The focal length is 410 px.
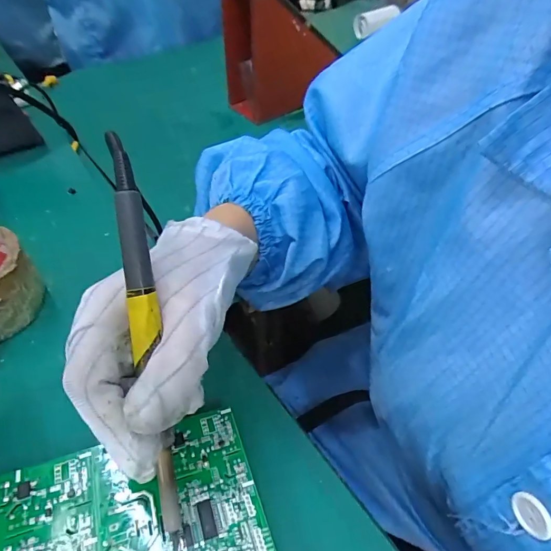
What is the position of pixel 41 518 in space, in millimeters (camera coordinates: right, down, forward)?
(-121, 126, 207)

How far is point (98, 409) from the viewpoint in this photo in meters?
0.176

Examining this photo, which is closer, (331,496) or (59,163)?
(331,496)

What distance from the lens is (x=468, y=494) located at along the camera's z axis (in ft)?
0.740

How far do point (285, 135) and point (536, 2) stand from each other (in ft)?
0.609

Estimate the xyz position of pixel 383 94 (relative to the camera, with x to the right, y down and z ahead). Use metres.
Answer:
(0.079, -0.133, 0.304)

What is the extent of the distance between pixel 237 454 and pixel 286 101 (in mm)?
584

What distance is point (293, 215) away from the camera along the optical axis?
11.07 inches

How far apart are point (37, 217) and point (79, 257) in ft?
0.255

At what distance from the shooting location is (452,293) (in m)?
0.226

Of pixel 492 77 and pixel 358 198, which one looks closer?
pixel 492 77

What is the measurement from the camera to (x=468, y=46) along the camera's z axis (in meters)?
0.212

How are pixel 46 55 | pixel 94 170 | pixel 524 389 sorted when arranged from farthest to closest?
pixel 46 55
pixel 94 170
pixel 524 389

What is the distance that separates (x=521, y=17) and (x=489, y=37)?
1.4 centimetres

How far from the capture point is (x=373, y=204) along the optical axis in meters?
0.272

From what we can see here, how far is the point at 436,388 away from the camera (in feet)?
0.802

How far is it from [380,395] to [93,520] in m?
0.200

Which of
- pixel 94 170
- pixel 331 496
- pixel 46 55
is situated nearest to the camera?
pixel 331 496

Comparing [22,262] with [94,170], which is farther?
[94,170]

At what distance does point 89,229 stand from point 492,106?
35.6 cm

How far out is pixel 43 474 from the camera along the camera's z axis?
221 mm

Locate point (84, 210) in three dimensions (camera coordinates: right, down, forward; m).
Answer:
(-0.198, -0.067, 0.420)

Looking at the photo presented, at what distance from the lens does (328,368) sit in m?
0.492
